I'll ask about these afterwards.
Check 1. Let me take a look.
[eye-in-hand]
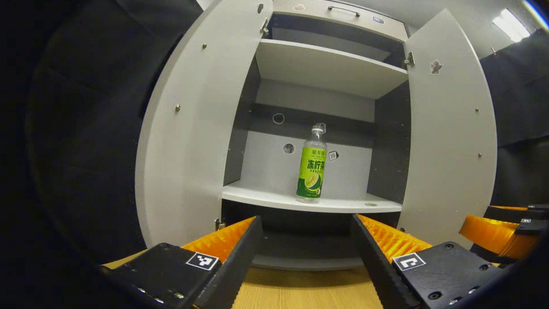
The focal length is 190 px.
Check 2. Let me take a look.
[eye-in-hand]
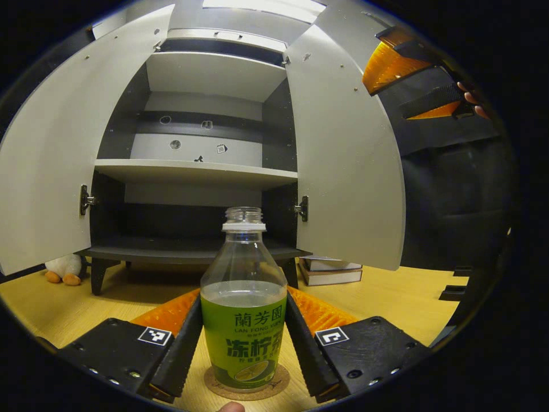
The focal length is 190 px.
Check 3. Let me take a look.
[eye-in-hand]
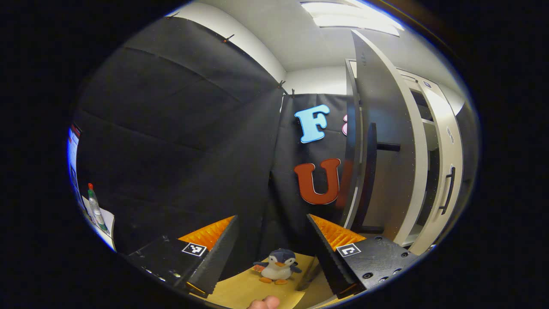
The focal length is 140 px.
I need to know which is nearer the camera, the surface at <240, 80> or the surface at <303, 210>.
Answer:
The surface at <240, 80> is in front.
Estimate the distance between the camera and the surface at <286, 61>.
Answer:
Its depth is about 1573 mm.
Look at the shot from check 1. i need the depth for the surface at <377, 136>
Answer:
It's about 599 mm away.
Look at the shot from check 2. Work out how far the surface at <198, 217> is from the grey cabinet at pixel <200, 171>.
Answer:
256 mm
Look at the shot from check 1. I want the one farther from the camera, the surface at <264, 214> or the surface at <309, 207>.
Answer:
I'd go with the surface at <264, 214>.
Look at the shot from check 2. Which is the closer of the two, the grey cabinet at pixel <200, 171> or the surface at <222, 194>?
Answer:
Going with the grey cabinet at pixel <200, 171>.
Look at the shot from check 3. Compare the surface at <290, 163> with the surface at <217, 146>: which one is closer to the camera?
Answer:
The surface at <217, 146> sits closer.
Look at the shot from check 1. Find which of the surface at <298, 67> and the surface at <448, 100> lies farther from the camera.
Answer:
I think the surface at <298, 67>.
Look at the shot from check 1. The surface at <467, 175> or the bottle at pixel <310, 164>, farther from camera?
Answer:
The bottle at pixel <310, 164>, it's more distant.
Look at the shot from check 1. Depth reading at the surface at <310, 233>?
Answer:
Estimated at 618 mm.
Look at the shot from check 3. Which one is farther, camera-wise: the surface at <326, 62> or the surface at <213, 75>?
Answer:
The surface at <326, 62> is further away.
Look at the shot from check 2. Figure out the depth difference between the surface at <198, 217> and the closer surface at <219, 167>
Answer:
215 mm.
